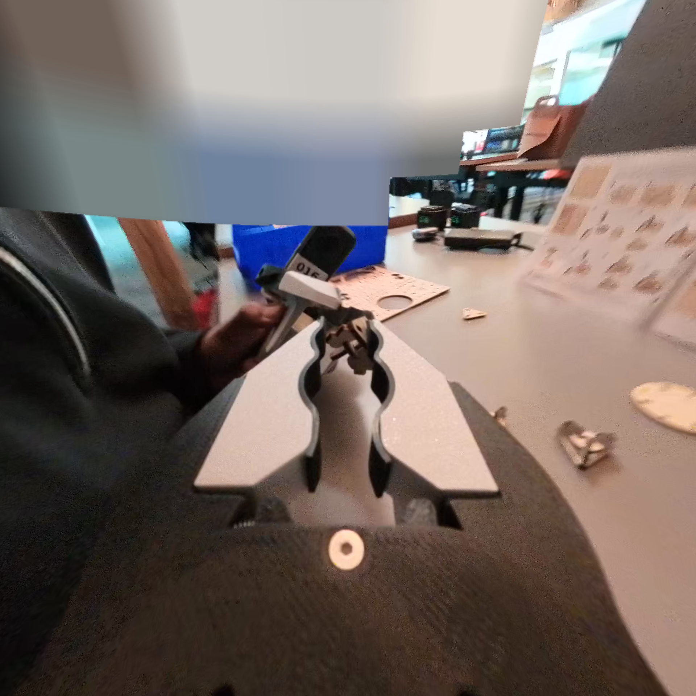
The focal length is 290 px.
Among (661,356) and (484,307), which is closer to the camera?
(661,356)

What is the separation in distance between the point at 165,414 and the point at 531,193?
18.817ft

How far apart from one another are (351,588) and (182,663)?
24 millimetres

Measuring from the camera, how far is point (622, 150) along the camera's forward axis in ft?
1.185

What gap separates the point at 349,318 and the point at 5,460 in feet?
0.571

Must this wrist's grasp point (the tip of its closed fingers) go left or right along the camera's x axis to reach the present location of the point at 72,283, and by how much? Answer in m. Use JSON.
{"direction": "left", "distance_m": 0.162}

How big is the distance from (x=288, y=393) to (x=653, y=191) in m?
0.458

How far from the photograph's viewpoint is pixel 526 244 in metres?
0.604

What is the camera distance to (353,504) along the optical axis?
189mm

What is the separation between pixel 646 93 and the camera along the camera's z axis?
345mm

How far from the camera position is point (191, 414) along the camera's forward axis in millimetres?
250

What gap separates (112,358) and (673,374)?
0.444 meters

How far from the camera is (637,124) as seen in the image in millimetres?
350

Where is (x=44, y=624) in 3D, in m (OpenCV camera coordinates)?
(-0.106, 0.097, 0.102)

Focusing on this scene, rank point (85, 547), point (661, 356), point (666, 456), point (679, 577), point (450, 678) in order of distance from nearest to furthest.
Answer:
point (450, 678) < point (85, 547) < point (679, 577) < point (666, 456) < point (661, 356)

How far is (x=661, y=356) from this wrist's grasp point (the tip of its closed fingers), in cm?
32.5

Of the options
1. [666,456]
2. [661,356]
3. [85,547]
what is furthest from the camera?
[661,356]

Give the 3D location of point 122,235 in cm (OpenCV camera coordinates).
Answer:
(-356.4, -178.3, 461.2)

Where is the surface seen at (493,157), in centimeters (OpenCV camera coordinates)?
(108.8, -142.7, 218.4)

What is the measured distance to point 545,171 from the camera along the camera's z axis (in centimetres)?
188.8

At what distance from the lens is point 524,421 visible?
0.231m

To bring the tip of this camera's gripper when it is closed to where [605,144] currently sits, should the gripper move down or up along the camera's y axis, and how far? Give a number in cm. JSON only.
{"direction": "up", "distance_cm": 24.9}

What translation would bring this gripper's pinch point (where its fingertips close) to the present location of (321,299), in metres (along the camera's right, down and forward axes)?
(-0.015, -0.013, 0.012)

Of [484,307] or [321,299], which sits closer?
[321,299]

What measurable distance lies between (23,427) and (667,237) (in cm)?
52.6

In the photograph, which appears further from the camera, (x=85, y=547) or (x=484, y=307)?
(x=484, y=307)

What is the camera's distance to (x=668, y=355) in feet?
0.915
